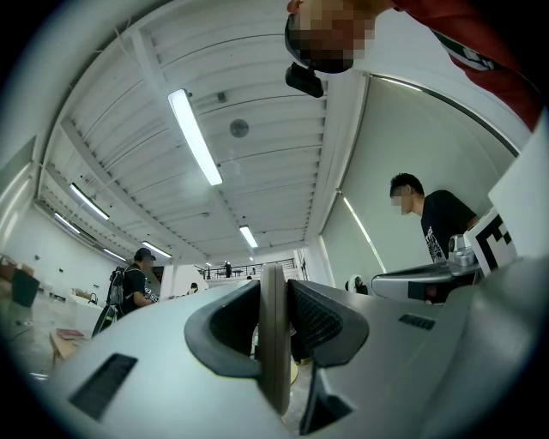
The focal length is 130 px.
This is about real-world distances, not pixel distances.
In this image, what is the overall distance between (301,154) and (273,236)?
9.509 ft

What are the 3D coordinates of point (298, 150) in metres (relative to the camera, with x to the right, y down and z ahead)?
(0.409, -1.139, 2.011)

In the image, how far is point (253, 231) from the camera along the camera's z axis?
3934mm

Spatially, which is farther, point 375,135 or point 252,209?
point 252,209

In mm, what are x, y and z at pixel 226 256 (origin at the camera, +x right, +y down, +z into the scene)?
(-1880, 1567, 4889)

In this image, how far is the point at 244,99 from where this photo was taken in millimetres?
1288

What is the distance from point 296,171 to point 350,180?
1041 millimetres

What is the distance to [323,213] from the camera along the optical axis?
325.2 cm

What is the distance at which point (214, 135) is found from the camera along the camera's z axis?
5.314 ft

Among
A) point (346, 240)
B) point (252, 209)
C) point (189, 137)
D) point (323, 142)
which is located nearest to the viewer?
point (189, 137)

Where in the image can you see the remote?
(274, 342)

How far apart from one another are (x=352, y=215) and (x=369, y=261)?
898mm

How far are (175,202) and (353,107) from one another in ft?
12.343

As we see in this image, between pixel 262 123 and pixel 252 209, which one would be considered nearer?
pixel 262 123

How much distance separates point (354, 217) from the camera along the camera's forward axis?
7.213ft

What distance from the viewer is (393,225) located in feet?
4.389

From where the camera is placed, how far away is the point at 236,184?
7.989 ft

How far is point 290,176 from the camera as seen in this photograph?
2.444 metres
